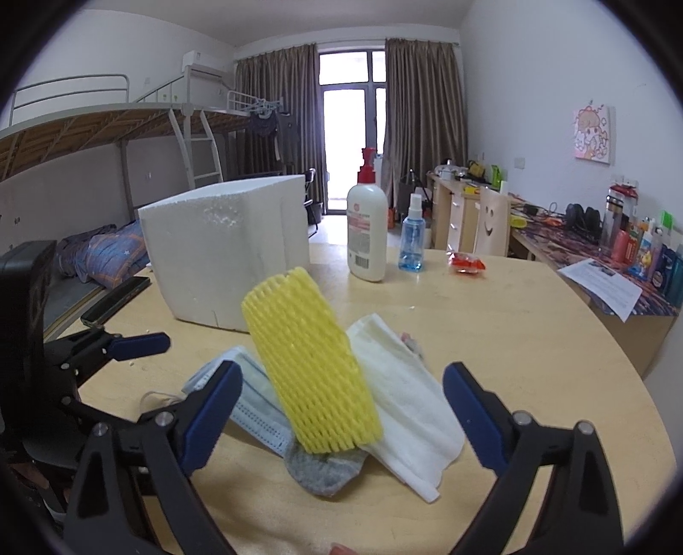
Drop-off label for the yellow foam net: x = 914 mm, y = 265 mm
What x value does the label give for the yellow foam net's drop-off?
The label gives an x value of 914 mm.

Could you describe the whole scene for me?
A light wooden table in a dorm-like room holds a white foam block, a yellow foam net, some cloths, a face mask and a couple of bottles, with dark gripper arms reaching in from the near side. Behind it are a metal-framed loft bed on the left, a cluttered desk along the right wall, and a bright glass door between brown curtains.

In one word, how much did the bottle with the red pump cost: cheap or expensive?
Unknown

How far is the white lotion bottle seen at (367, 231) from where the picture was taken? Answer in a sentence.
From the viewpoint of this photo, the white lotion bottle seen at (367, 231) is 35.6 cm away.

Give an estimate of the distance between the white lotion bottle seen at (367, 231) and point (189, 203). Answer in a sentence.
Measured point to point, the white lotion bottle seen at (367, 231) and point (189, 203) are 23.3 cm apart.

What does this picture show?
It shows dark robot grippers at a wooden table with a yellow foam net, cloths, bottles and a white foam block, in a room with a loft bed and a desk.

